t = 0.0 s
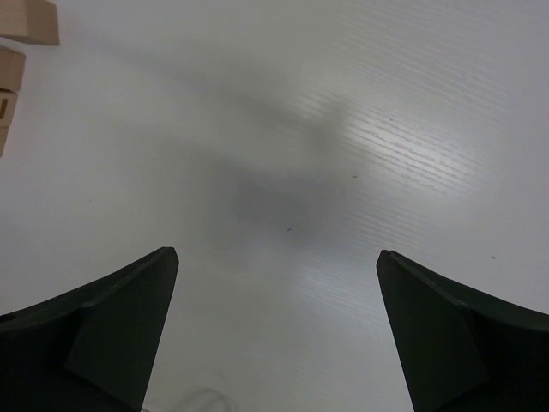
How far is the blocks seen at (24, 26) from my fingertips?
10.0 inches
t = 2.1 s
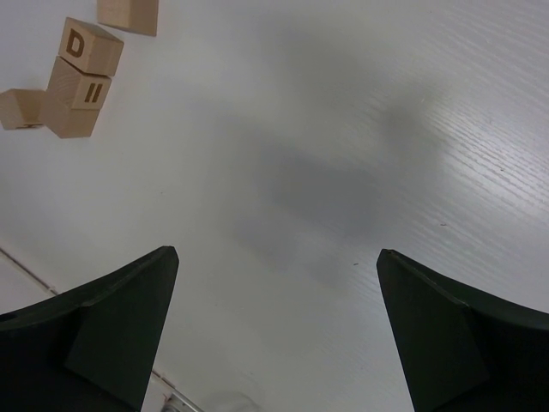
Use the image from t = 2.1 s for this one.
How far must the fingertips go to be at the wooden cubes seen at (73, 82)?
9.2 inches
